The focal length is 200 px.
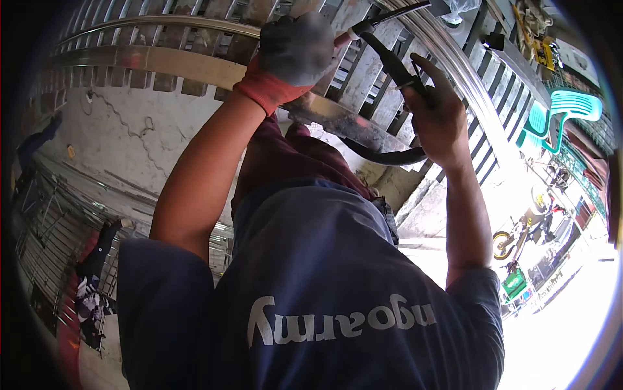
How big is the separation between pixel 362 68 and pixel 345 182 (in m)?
0.327

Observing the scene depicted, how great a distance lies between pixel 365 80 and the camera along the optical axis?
32.2cm

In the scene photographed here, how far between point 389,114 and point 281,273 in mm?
359

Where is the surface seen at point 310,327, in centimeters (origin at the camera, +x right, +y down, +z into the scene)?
(-0.6, 12.7, 17.0)

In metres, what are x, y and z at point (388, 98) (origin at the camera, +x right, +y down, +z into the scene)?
(0.147, -0.203, 0.349)

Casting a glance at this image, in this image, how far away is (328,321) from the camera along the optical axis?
18.6 cm

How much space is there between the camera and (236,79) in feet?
0.879

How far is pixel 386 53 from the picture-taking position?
216 mm

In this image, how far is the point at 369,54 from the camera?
0.938 feet

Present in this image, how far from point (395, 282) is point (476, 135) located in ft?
1.616

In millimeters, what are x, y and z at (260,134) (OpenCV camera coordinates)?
(-240, -279, 801)

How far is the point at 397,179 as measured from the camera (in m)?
1.398

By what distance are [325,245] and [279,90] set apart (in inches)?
8.88

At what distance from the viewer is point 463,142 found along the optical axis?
20.2 centimetres

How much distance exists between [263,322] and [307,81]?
0.309 meters

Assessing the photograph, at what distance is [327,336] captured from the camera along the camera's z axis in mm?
172

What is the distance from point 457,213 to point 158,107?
156.6 cm

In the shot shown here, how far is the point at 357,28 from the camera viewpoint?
0.201 meters
